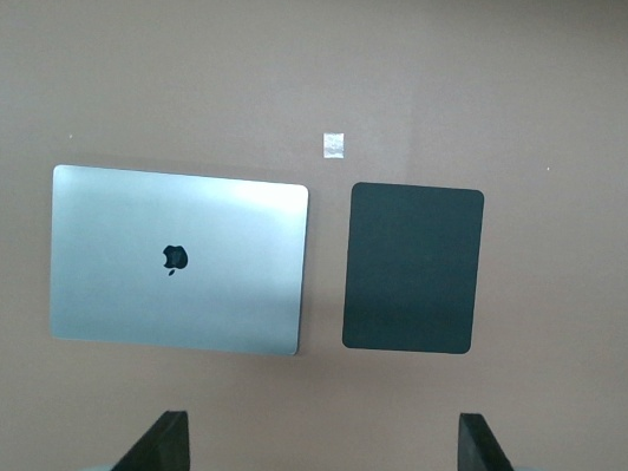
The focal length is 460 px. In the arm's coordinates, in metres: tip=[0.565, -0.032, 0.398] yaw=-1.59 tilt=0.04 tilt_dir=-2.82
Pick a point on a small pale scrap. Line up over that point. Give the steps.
Small pale scrap: pixel (332, 139)
Going straight down, the gripper lands at: (341, 260)
Error right in the image ≈ -0.007 m
Error up in the image ≈ 0.148 m
Image right, in the arm's axes = (cos(yaw), sin(yaw)) = (cos(-1.59), sin(-1.59)) = (-0.019, -1.000)
Image up, in the arm's axes = (-sin(yaw), cos(yaw)) = (1.000, -0.019)
Move = error right * image right + error up * image up = -0.007 * (-0.019, -1.000) + 0.148 * (1.000, -0.019) = (0.148, 0.004) m
Target = tip + move = (0.565, -0.032) + (0.148, 0.004) = (0.713, -0.028) m
Length of the move = sqrt(0.148^2 + 0.004^2) = 0.148 m
Lined up before moving (within 0.02 m)? 0.148 >= 0.02, so no
